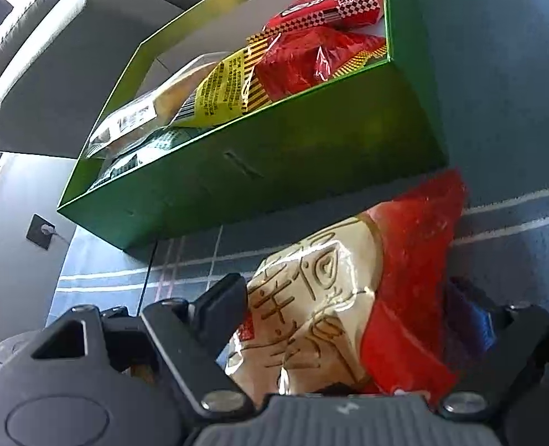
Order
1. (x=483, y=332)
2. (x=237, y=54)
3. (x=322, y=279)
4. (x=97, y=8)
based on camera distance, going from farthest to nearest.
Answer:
1. (x=97, y=8)
2. (x=237, y=54)
3. (x=322, y=279)
4. (x=483, y=332)

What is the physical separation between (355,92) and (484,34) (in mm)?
119

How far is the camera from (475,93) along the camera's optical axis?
0.185 metres

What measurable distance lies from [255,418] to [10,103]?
793mm

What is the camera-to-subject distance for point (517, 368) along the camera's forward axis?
6.1 cm

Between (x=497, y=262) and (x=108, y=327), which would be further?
(x=497, y=262)

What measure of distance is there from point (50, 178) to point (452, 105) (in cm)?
130.3

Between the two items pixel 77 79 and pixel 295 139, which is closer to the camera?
pixel 295 139

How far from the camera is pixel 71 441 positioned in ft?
0.161

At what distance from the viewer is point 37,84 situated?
60.6 centimetres

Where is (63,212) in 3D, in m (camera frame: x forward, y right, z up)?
(0.290, -0.165, 0.005)

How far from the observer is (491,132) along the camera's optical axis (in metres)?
0.169

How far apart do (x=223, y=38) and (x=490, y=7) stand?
0.246m

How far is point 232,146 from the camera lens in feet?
0.625

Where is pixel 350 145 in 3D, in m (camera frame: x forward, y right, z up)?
(0.177, 0.033, 0.034)

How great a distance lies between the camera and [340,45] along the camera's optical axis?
0.198 m

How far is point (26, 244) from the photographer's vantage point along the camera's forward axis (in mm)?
1078
